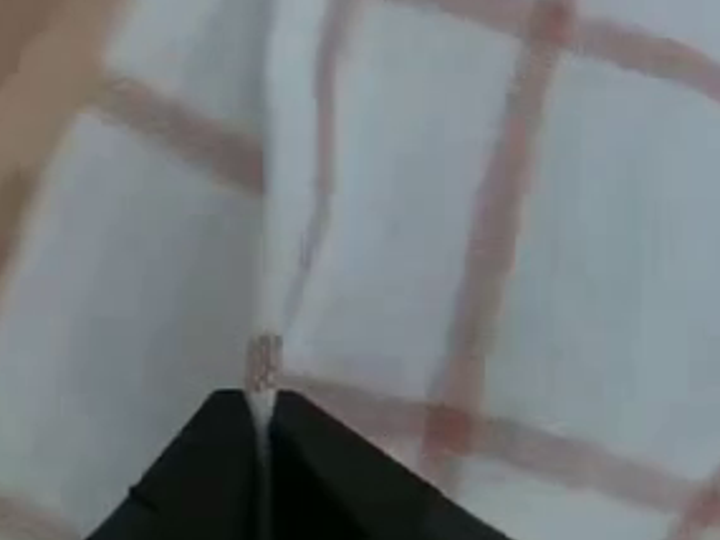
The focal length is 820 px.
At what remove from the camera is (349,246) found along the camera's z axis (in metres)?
0.135

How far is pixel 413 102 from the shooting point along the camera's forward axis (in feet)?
0.458

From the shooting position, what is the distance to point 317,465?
3.22 inches

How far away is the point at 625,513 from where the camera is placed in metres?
0.144

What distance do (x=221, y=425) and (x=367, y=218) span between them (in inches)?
2.15

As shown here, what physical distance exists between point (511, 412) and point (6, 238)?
0.093m

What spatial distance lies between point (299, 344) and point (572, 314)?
46mm

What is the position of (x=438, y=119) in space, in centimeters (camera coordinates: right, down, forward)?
(1.2, -2.5, 14.0)

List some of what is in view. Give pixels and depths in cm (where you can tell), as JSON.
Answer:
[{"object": "cloth", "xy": [587, 210], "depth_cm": 14.6}, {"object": "towel", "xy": [266, 357]}]

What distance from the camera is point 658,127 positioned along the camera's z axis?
5.91 inches

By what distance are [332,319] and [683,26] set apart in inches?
3.07

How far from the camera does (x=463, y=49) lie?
142 mm

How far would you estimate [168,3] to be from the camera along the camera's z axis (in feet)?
0.426

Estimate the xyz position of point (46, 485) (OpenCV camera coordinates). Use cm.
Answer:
(-5.0, 3.5, 12.4)

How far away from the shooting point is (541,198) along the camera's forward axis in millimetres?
144
